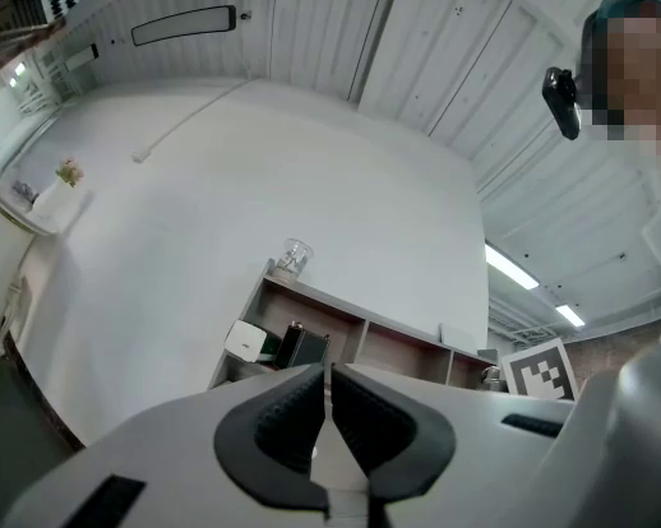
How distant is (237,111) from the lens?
39.85 inches

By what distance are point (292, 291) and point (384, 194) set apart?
2.273ft

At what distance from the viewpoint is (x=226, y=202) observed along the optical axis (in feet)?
2.36

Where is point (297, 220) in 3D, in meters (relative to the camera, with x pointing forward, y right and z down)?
(0.747, -0.128, -0.175)

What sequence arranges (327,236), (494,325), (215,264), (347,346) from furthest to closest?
1. (494,325)
2. (327,236)
3. (215,264)
4. (347,346)

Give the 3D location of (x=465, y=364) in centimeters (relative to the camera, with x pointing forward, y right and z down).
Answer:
(62.2, 53.7, 39.3)

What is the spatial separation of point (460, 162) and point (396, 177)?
2.789ft

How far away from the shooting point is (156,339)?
468 millimetres

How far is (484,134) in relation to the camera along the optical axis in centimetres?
117.6

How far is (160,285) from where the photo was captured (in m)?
0.54

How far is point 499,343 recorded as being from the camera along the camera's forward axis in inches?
144.19

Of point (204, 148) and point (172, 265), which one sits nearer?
point (172, 265)

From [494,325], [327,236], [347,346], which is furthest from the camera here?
[494,325]

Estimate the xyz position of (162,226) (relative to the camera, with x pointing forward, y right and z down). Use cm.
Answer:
(62.1, -66.9, -15.8)

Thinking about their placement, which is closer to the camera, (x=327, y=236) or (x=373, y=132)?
(x=327, y=236)

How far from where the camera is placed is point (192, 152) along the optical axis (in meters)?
0.80

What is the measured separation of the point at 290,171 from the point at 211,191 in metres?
0.37

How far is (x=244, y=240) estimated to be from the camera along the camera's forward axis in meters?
0.67

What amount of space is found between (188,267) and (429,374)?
91.3 cm

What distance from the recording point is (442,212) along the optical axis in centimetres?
97.4

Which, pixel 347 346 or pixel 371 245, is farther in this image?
pixel 371 245

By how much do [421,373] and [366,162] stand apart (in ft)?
3.41

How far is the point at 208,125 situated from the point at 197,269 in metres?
0.96
